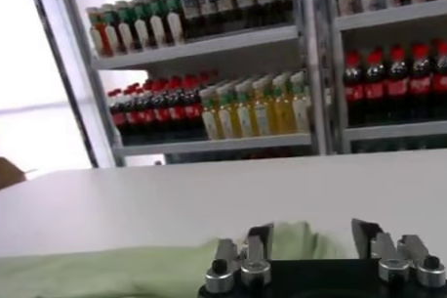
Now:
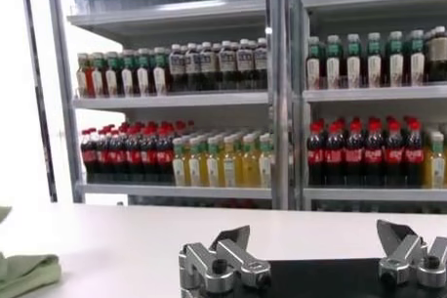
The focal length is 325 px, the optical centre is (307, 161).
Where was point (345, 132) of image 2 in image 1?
[384, 62]
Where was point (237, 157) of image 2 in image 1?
[269, 103]
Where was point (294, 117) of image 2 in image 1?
[326, 51]
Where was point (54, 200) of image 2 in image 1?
[95, 166]
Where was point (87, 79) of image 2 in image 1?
[101, 36]
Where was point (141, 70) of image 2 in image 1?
[154, 19]
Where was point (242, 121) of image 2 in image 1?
[270, 63]
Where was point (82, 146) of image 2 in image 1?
[110, 109]
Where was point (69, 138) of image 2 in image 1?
[98, 102]
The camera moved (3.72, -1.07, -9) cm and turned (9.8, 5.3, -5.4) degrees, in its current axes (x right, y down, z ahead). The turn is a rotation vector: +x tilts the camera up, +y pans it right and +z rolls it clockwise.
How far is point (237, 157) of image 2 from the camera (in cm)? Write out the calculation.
Same point in image 1: (269, 103)
Lens distortion: small
Without the rotation = (269, 103) rotated by (-9.8, -5.3, 5.4) degrees = (242, 154)
Disparity in x = 242 - 237 = 5 px, too small to triangulate
Estimated depth ≈ 126.0 cm
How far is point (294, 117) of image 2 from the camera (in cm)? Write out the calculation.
Same point in image 1: (326, 51)
Lens distortion: small
Without the rotation = (326, 51) rotated by (-9.8, -5.3, 5.4) degrees = (303, 111)
Disparity in x = 303 - 294 = 9 px, too small to triangulate
Estimated depth ≈ 115.8 cm
